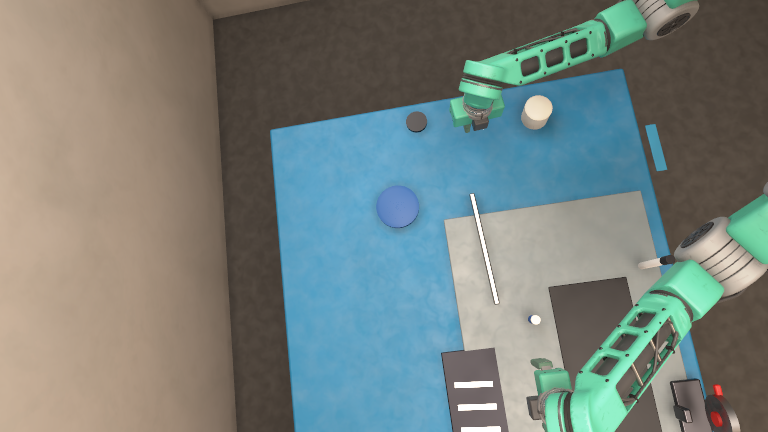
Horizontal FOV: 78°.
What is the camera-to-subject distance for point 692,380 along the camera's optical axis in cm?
105.3

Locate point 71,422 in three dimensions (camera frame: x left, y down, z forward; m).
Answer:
(0.716, 0.473, 1.095)

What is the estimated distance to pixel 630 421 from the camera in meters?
1.060

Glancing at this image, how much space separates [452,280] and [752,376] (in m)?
1.308

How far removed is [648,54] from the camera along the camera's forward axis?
195.9 cm

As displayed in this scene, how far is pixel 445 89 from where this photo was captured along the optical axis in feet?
6.705

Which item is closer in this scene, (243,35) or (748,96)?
(748,96)

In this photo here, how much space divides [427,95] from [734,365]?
153.3 centimetres

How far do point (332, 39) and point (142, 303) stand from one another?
138.0 cm

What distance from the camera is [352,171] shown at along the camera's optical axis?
1.266 metres

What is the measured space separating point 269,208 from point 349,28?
0.888 meters

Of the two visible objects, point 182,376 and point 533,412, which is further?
point 182,376

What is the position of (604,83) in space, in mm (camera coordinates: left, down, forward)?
(-565, -339, 1224)

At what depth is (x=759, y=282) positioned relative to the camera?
1744mm

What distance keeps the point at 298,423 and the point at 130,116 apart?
1060 millimetres

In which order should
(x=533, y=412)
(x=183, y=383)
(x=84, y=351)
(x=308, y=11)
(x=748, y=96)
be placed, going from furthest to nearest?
1. (x=308, y=11)
2. (x=748, y=96)
3. (x=183, y=383)
4. (x=84, y=351)
5. (x=533, y=412)

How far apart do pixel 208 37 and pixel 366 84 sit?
767mm

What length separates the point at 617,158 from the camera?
118.4 centimetres

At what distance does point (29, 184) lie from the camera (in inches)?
42.47

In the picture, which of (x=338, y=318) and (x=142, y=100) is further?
(x=142, y=100)

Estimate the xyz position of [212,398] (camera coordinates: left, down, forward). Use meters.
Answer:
(0.622, 0.662, 1.734)

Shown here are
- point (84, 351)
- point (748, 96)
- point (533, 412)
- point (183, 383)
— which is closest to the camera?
point (533, 412)

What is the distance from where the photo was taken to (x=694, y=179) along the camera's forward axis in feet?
6.043
